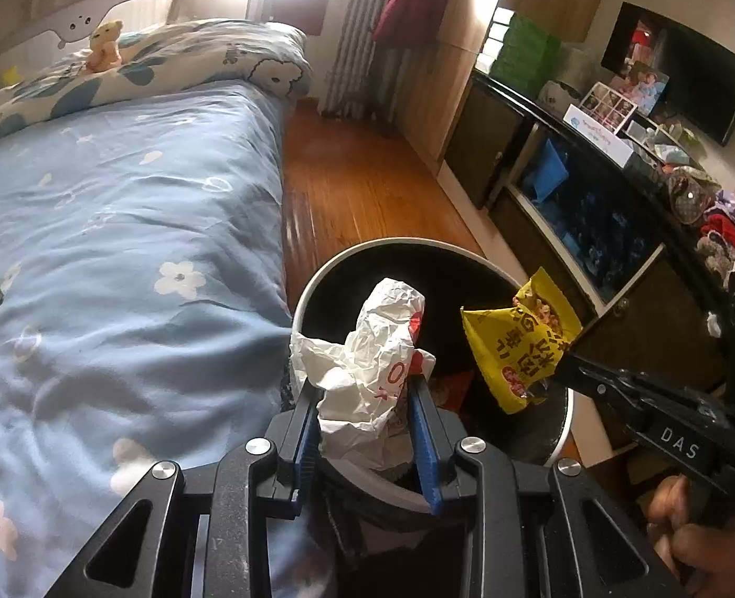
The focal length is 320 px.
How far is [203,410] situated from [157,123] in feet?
1.84

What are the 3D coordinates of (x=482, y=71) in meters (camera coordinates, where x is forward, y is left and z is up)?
(1.136, -0.518, 1.015)

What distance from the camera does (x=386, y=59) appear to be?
1.64 meters

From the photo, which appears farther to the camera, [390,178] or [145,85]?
[390,178]

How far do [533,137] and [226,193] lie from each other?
1134 millimetres

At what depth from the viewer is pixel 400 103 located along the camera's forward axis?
6.174ft

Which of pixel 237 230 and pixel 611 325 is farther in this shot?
pixel 611 325

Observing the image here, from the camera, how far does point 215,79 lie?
579 millimetres

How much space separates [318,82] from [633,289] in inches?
82.02

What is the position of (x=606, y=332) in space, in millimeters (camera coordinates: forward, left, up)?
(796, -727, -99)

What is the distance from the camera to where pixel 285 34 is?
0.75 m

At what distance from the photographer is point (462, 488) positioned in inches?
2.67

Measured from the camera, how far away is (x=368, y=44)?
5.060 feet

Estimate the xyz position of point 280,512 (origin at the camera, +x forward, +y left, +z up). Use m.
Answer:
(0.065, 0.021, -0.052)

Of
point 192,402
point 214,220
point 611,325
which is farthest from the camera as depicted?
point 611,325

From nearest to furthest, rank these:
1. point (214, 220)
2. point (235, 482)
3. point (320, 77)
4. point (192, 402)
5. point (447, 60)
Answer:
point (235, 482), point (192, 402), point (214, 220), point (447, 60), point (320, 77)

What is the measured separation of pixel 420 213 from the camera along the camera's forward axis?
1342mm

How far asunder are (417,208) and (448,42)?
99.3cm

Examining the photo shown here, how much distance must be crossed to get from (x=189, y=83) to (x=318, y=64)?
5.008 ft

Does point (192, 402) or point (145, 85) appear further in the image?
point (145, 85)

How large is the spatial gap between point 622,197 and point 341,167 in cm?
118.0

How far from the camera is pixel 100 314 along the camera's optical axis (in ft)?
0.63

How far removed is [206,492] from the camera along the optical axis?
60 millimetres
